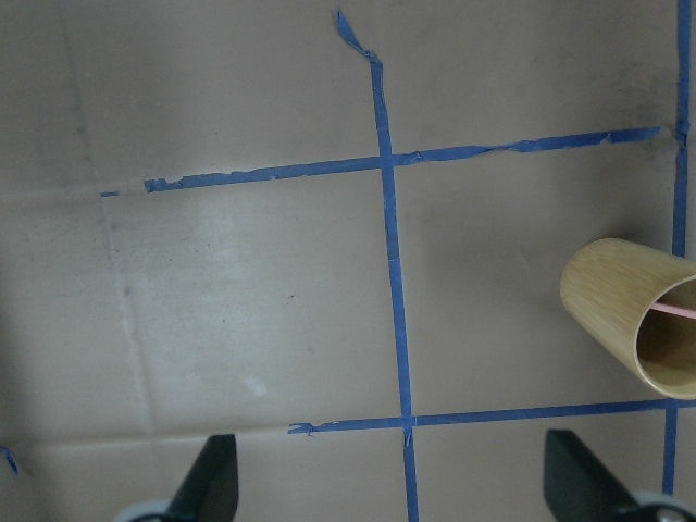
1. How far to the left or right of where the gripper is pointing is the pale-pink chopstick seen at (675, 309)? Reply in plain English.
The arm's lateral step to align the jaws with the pale-pink chopstick seen at (675, 309) is 21.3 centimeters right.
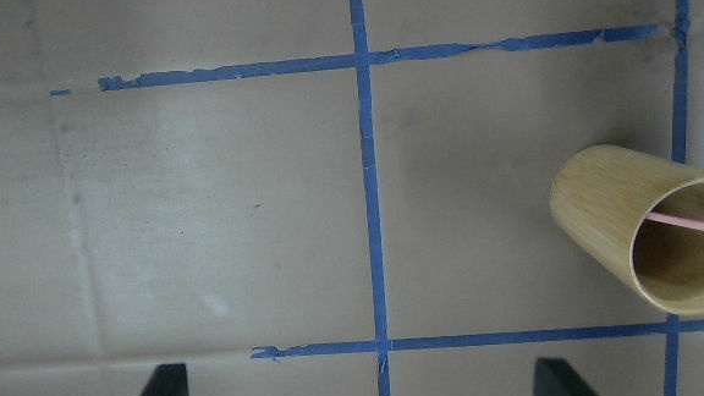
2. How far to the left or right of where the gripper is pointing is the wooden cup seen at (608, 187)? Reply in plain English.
The arm's lateral step to align the jaws with the wooden cup seen at (608, 187) is 17.9 centimeters right.
